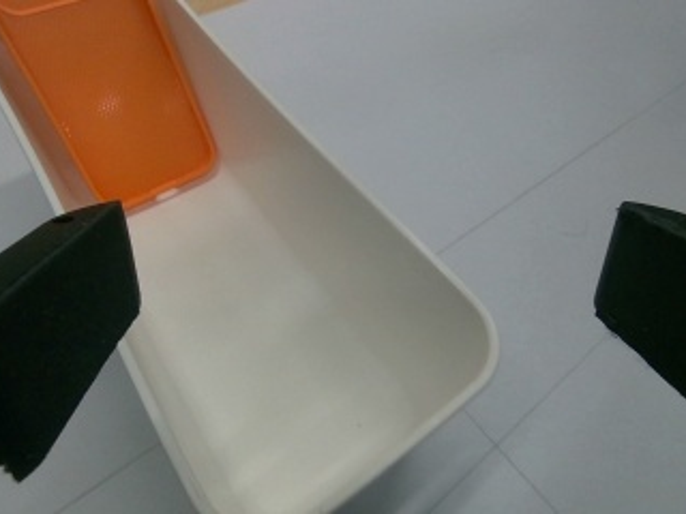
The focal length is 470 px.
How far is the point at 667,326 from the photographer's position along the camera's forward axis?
7.6 cm

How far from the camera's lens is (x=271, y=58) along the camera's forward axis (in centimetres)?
36.5

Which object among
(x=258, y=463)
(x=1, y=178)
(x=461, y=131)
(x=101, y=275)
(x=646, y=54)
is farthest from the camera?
(x=646, y=54)

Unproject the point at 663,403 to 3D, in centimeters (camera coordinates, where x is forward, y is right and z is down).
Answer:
(23.1, 15.9, 7.3)

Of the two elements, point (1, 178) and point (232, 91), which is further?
point (1, 178)

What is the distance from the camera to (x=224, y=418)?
0.210 meters

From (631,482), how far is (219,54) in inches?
10.71

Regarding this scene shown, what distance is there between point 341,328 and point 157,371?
0.091m

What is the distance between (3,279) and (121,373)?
0.585 feet

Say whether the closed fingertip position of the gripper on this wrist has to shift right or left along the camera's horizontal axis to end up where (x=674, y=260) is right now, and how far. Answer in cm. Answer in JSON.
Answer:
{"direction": "right", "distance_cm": 4.9}

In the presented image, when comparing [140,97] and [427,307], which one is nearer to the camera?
[427,307]

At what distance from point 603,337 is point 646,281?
0.195m

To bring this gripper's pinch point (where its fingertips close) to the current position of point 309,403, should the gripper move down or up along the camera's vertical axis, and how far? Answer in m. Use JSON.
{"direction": "down", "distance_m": 0.073}

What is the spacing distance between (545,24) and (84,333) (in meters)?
0.471

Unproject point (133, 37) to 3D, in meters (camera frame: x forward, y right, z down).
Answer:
(0.248, -0.113, -0.119)

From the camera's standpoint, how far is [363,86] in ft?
1.157

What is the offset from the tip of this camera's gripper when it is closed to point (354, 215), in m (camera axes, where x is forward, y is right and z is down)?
(0.074, 0.001, -0.012)

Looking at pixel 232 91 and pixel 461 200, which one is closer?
pixel 232 91

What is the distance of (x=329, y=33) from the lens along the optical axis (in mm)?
390

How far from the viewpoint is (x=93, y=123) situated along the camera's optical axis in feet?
0.819

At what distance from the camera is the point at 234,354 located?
228mm

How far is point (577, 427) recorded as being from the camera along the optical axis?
0.222m

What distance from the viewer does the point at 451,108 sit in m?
0.346

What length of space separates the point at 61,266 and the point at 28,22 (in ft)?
0.741

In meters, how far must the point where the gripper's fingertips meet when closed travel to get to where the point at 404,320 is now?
0.092

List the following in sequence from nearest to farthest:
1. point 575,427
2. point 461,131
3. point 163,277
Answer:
point 575,427, point 163,277, point 461,131

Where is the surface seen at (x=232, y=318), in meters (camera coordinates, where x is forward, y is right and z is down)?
(0.238, -0.057, 0.031)
